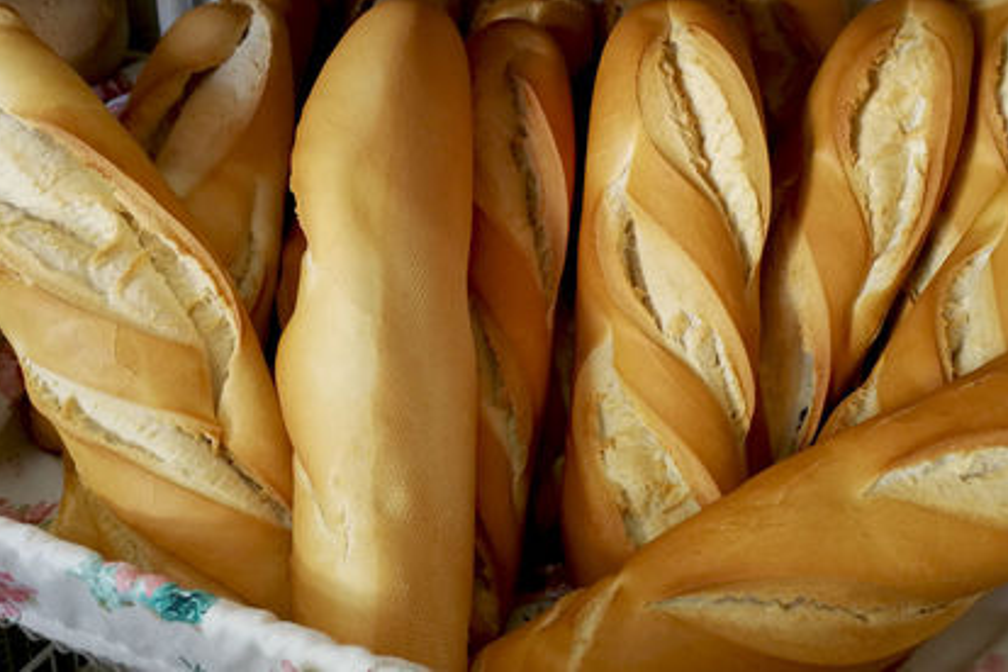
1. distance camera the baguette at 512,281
28.5 in
